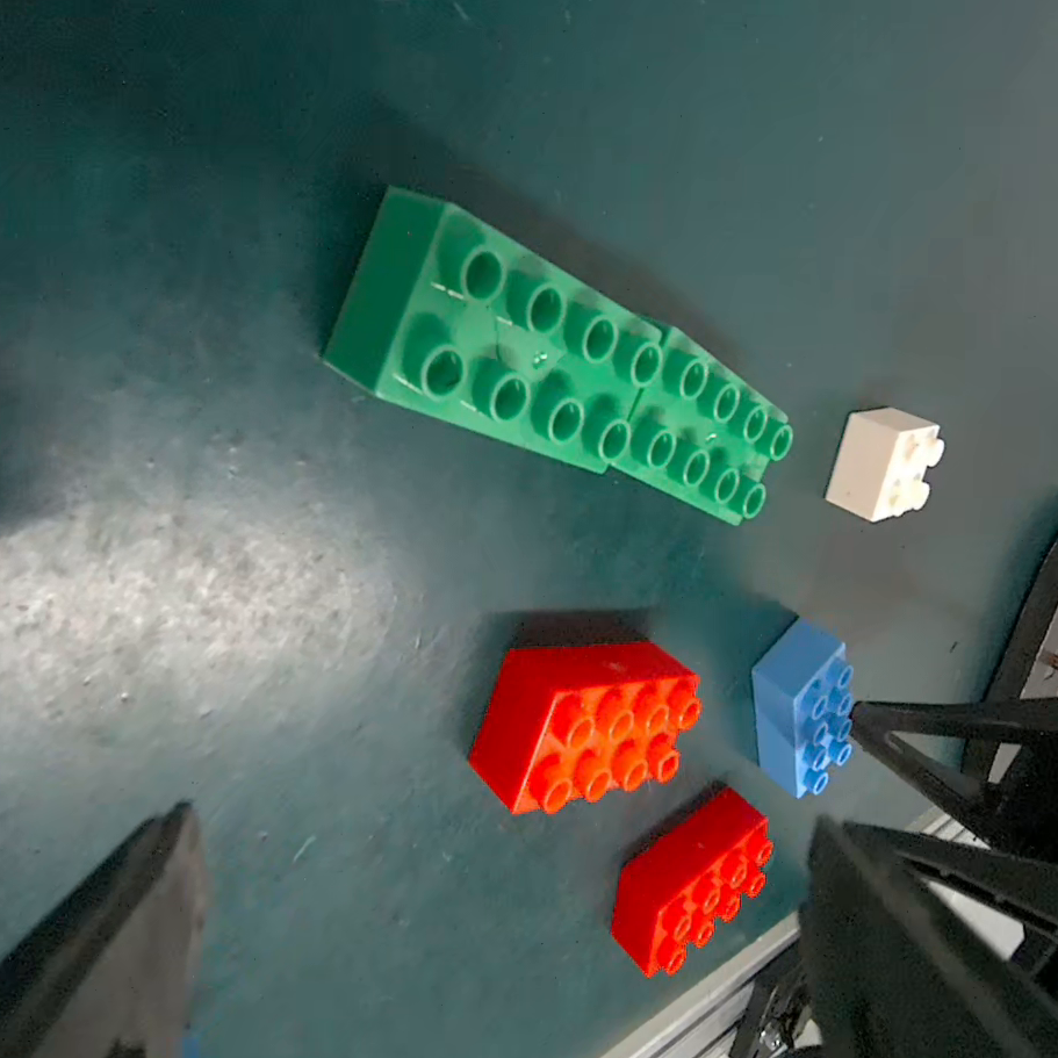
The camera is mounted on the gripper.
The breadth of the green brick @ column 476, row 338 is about 31mm.
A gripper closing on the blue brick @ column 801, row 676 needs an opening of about 38mm.
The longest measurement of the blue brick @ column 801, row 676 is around 63mm.
